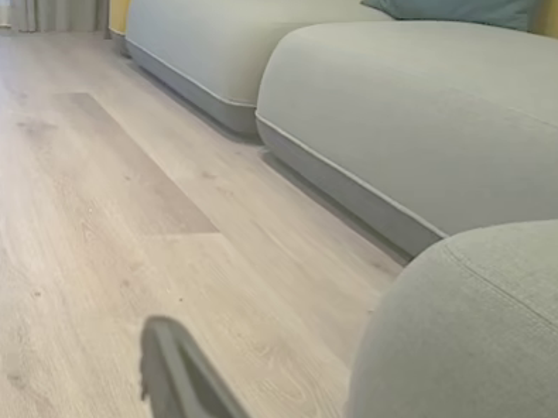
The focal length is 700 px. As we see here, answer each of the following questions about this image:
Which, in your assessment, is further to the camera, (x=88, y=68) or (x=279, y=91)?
(x=88, y=68)

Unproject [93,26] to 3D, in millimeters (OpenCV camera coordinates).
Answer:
(-986, -1026, 3831)

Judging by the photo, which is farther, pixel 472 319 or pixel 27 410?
pixel 27 410

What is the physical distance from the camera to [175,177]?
1.762 metres

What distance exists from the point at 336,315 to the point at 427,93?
0.444 metres

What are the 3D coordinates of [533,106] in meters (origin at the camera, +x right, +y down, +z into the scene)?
(0.366, -0.153, 1.251)

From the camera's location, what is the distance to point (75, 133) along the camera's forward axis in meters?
2.012

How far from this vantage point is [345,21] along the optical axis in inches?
77.53

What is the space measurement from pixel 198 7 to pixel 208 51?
206 millimetres

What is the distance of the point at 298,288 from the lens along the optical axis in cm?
130.8

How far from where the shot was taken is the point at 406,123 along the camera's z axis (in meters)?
1.439

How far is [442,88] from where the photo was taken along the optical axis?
1.391 meters

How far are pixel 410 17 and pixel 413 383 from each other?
1544 millimetres

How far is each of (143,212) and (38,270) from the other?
364 millimetres

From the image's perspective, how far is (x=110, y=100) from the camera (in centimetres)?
239.9

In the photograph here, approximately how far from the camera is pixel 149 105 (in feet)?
7.780

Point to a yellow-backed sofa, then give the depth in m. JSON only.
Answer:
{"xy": [538, 93], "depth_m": 1.285}

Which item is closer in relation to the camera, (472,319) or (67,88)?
(472,319)
